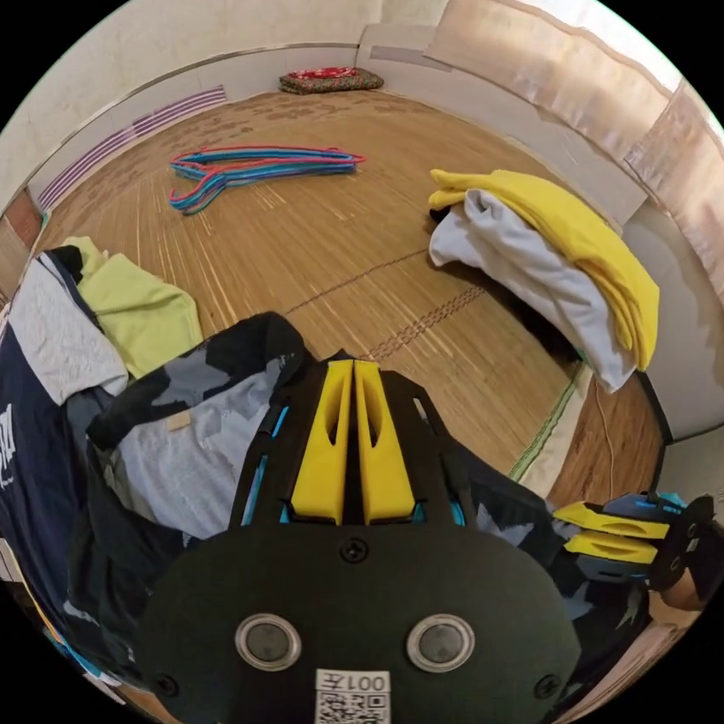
**Next: depth of the spot at [191, 520] minus depth of the spot at [292, 492]. Give it in cm. A rough figure will do. Answer in JSON.**
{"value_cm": 7}

**Estimate the distance between the camera and the spot at [443, 179]. Give it in cm. A rough figure will do. Answer in JSON.**
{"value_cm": 24}

**What's the straight distance from the spot at [229, 413] over to the spot at [269, 181] (cm)? A rough figure will do. Answer in JSON.**
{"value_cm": 42}

**How much distance lies between the spot at [191, 520] and the spot at [552, 446], point to point (cm)? A rough figure will do. Answer in JSON.**
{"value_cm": 35}

**i need the depth for the spot at [528, 255]
Give it in cm. A rough figure will do. Answer in JSON.**
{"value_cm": 19}

**What's the z-distance of the spot at [552, 446] from the camera (cm)? A rough figure will do. Answer in JSON.**
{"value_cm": 20}

**Need depth of the spot at [269, 181] from the camera. Give it in cm. A rough figure will do. Answer in JSON.**
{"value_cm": 35}

**i need the depth for the spot at [229, 413]
Give it in cm. A rough figure will do. Answer in JSON.**
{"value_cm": 17}

